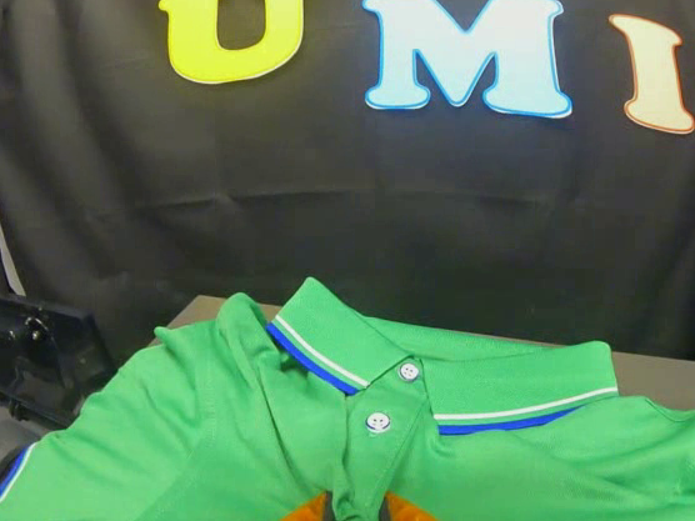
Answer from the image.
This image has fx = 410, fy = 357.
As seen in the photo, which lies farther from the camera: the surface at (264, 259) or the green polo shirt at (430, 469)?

surface at (264, 259)

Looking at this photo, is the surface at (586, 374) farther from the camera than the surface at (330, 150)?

No.

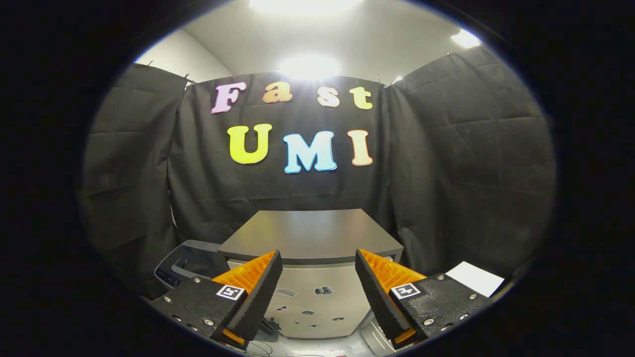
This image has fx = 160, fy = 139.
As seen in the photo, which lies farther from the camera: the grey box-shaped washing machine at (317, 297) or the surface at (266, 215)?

surface at (266, 215)

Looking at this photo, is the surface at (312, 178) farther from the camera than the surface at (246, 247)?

Yes.

